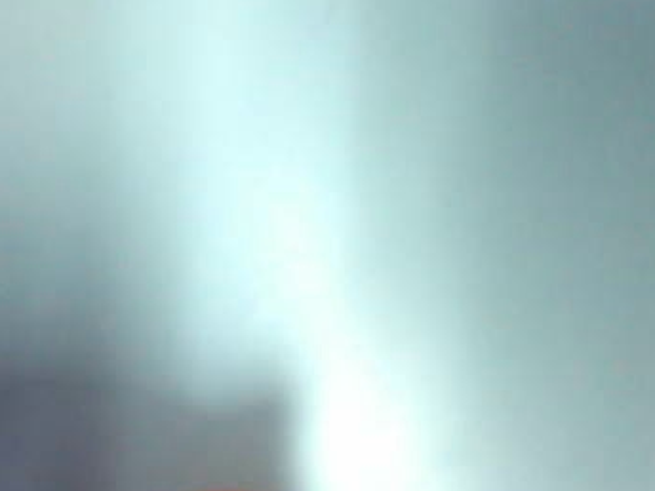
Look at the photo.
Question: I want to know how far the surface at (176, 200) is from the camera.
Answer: 14 centimeters.

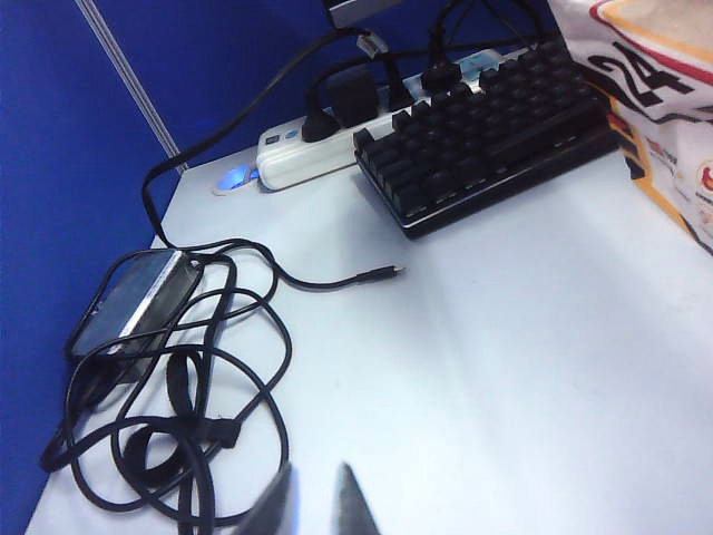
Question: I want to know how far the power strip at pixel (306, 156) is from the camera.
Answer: 50 centimeters.

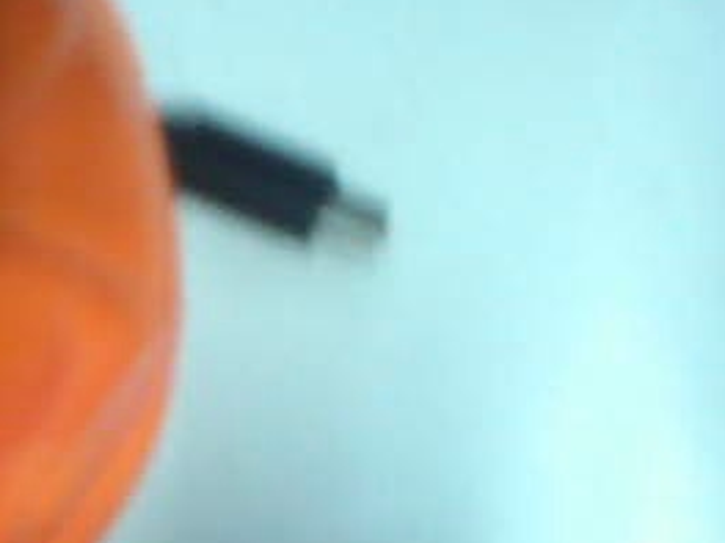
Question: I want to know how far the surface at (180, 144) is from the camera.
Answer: 13 centimeters.

